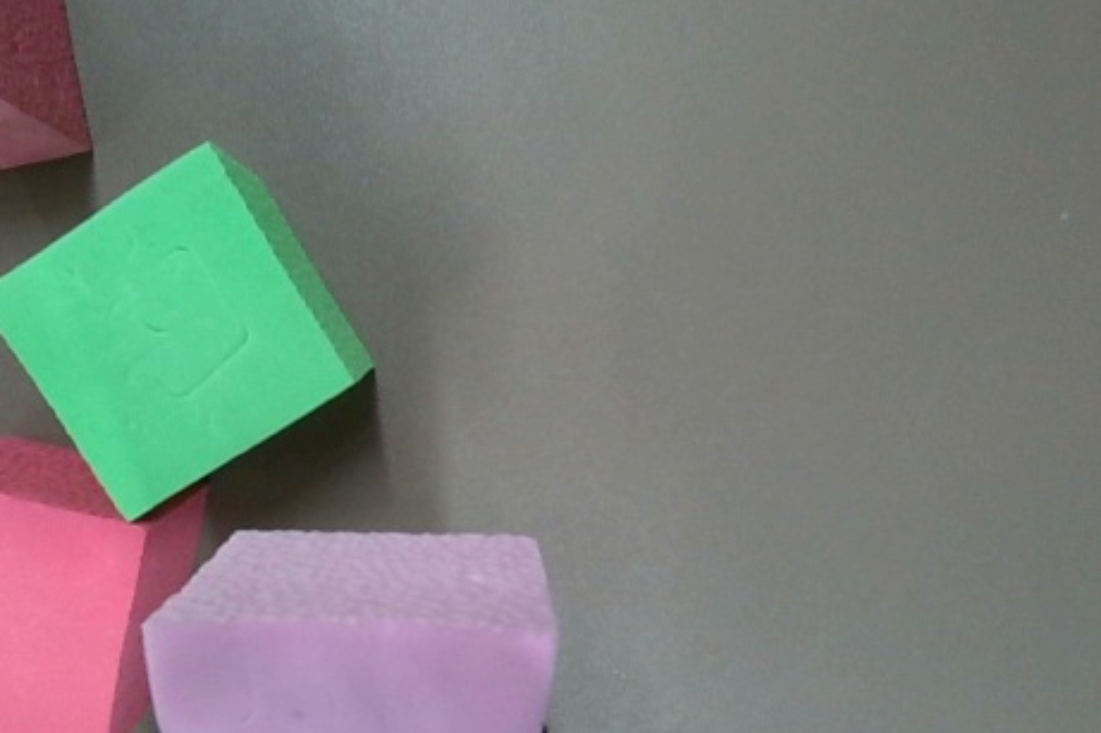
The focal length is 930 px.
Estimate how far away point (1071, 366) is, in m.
0.260
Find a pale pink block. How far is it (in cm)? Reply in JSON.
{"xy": [349, 684], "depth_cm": 13.1}
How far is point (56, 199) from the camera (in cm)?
25.5
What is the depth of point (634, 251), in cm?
25.6
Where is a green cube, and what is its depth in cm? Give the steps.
Location: (180, 330)
Edge pixels: (100, 212), (254, 443)
Span in the image = sqrt((254 - 100)^2 + (443 - 212)^2) = 278 px
True span: about 5.9 cm
Depth = focal length * true span / span in the image = 930 * 5.9 / 278 = 19.7 cm
